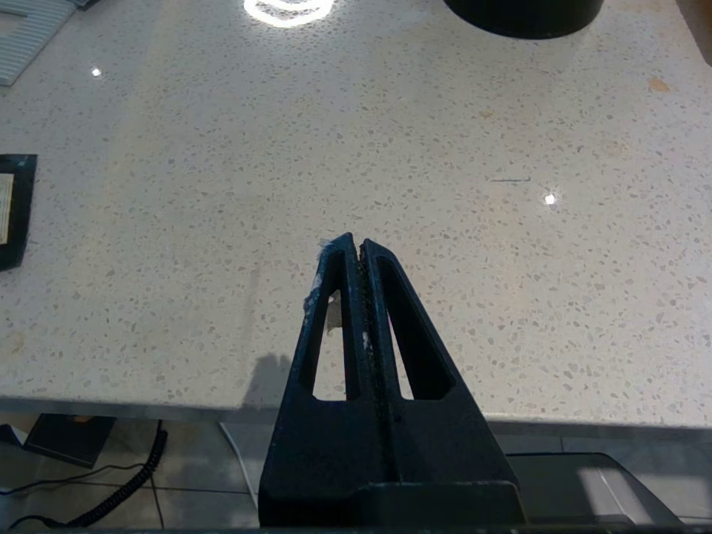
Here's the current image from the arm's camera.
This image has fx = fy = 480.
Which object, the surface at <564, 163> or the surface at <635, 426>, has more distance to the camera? the surface at <564, 163>
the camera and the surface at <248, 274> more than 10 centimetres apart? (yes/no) yes
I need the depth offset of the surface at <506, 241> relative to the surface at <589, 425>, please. approximately 5 centimetres
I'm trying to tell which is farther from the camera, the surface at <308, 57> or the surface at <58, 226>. the surface at <308, 57>
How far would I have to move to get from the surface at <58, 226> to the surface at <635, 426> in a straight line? approximately 34 centimetres
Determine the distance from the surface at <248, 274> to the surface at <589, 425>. approximately 19 centimetres
